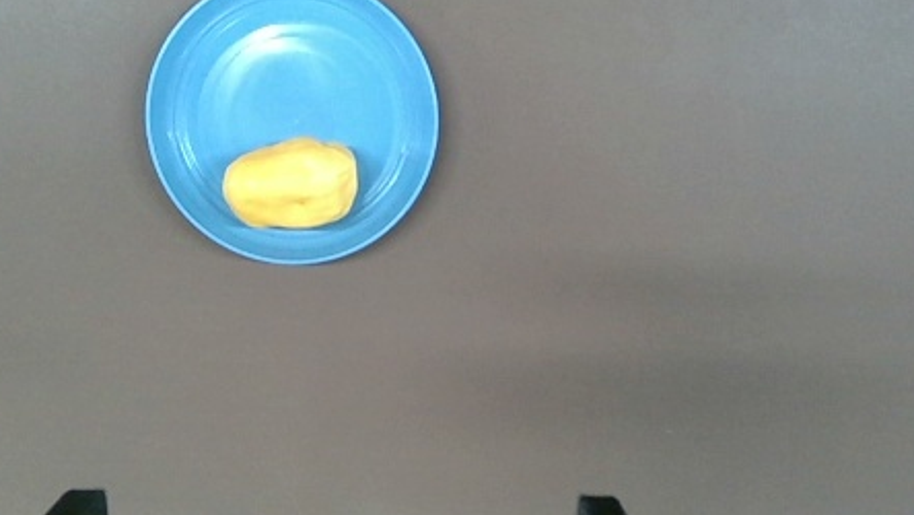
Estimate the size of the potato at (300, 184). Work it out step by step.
True size: about 8.9 cm
Edges: (223, 184), (357, 184)
Apparent size = 357 - 223 = 134 px
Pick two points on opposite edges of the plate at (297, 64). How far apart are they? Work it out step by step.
True size: about 20.1 cm
Edges: (145, 118), (439, 118)
Apparent size = 439 - 145 = 294 px
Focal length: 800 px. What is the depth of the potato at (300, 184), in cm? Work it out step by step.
Depth = focal length * true size / apparent size = 800 * 8.9 / 134 = 53.1 cm
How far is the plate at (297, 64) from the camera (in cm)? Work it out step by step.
Depth = focal length * true size / apparent size = 800 * 20.1 / 294 = 54.7 cm
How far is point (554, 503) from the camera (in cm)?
61.9
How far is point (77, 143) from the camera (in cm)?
56.2
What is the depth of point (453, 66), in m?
0.562
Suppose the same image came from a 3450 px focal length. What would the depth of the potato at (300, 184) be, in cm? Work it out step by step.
Depth = focal length * true size / apparent size = 3450 * 8.9 / 134 = 229.1 cm
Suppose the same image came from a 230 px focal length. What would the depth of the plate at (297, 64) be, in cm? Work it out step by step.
Depth = focal length * true size / apparent size = 230 * 20.1 / 294 = 15.7 cm
